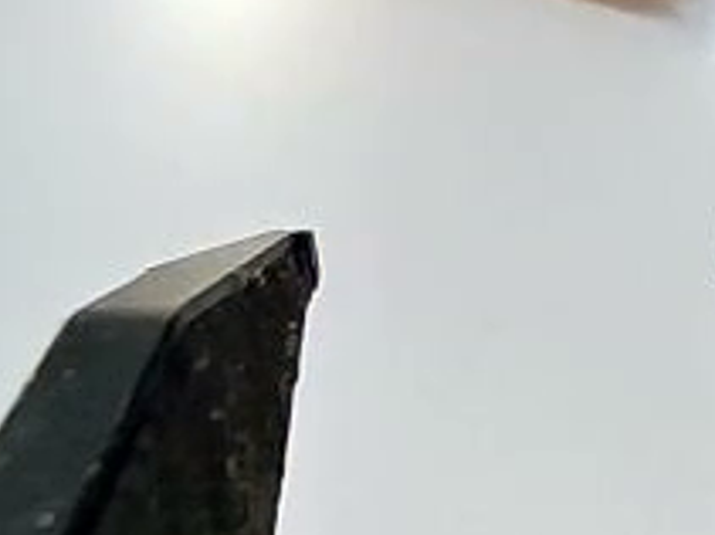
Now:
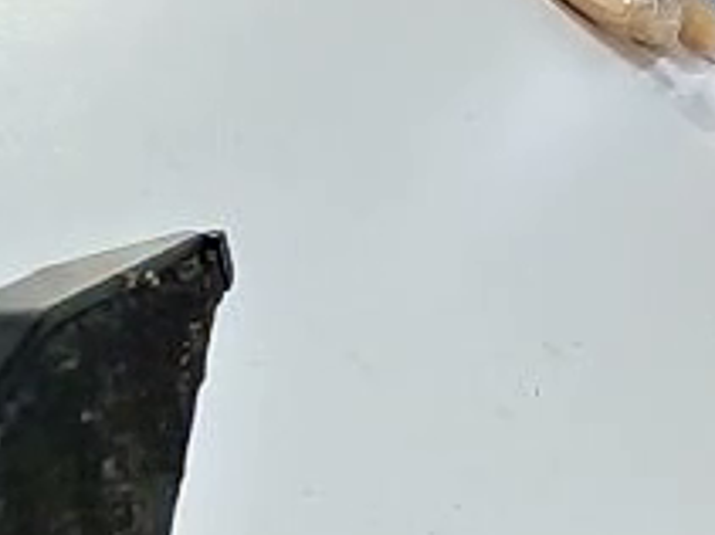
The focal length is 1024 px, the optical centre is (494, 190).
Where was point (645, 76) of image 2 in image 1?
[652, 21]
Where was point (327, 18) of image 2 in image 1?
[275, 96]
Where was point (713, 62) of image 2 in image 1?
out of view
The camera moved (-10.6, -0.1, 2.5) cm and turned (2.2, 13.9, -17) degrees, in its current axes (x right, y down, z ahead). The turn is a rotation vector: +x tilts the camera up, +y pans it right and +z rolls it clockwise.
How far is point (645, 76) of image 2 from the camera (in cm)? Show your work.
Match in image 1: (652, 21)
Lens distortion: small
Corrected for the turn = (652, 21) rotated by (-2.2, -13.9, 17) degrees = (442, 79)
Disparity in x = 442 - 645 = -203 px
Pixels from centre = 442 - 494 = -52 px
Depth = (focal length * move right - pixels from centre * move ahead) / disparity = (1024 * (-10.6) - (-52) * 2.5) / (-203) = (-10854.4 - (-130)) / (-203) = -10724.4 / (-203) = 52.8 cm
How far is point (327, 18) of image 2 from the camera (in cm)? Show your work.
Match in image 1: (275, 96)
Lens distortion: small
Corrected for the turn = (275, 96) rotated by (-2.2, -13.9, 17) degrees = (36, 26)
Disparity in x = 36 - 327 = -291 px
Pixels from centre = 36 - 494 = -458 px
Depth = (focal length * move right - pixels from centre * move ahead) / disparity = (1024 * (-10.6) - (-458) * 2.5) / (-291) = (-10854.4 - (-1145)) / (-291) = -9709.4 / (-291) = 33.4 cm
